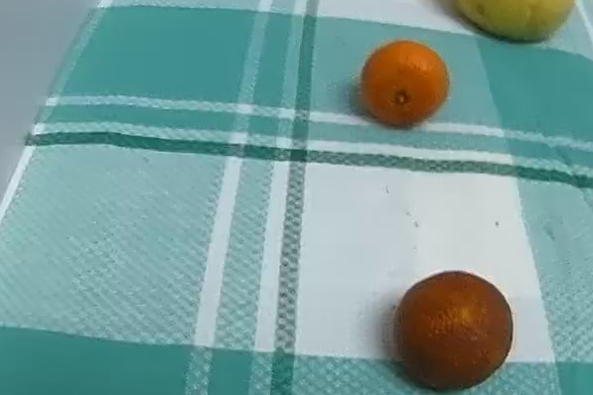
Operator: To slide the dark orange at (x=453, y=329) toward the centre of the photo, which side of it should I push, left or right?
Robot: Right
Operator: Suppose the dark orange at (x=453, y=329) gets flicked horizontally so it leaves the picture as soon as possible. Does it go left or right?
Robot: Right
